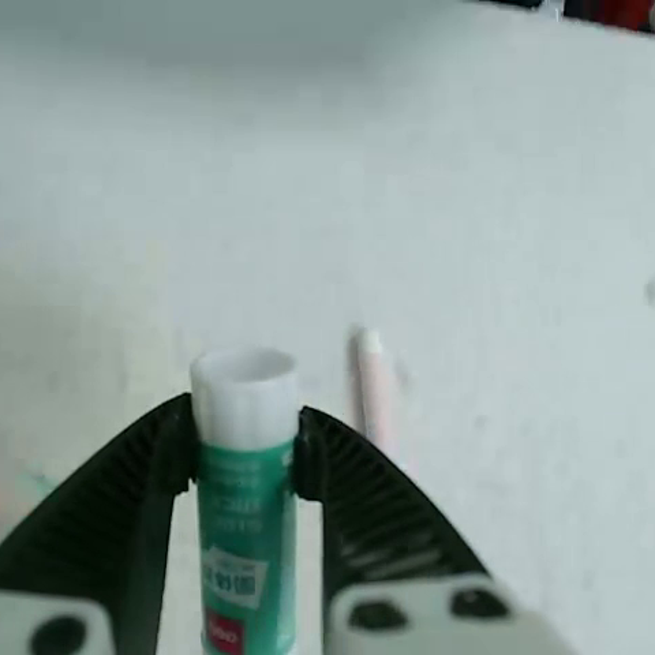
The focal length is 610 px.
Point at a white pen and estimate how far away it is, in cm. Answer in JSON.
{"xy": [374, 381], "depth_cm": 34.1}
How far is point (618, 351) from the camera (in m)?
0.36
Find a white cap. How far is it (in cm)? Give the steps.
Pixel: (243, 390)
Edge pixels: (193, 403), (298, 396)
Apparent size = sqrt((298 - 193)^2 + (403 - 396)^2) = 105 px
True size: about 2.2 cm
Distance = focal length * true size / apparent size = 610 * 2.2 / 105 = 12.8 cm
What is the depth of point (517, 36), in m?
0.42
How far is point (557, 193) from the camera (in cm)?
38.8
